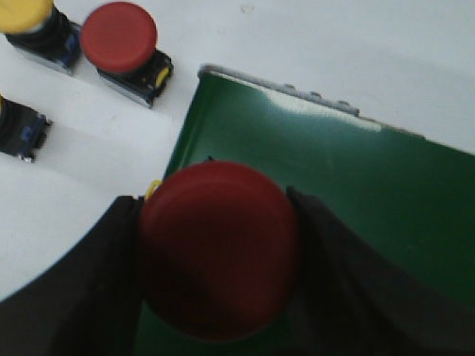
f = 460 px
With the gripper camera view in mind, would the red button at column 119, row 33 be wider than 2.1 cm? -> yes
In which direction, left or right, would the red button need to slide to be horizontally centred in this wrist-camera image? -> right
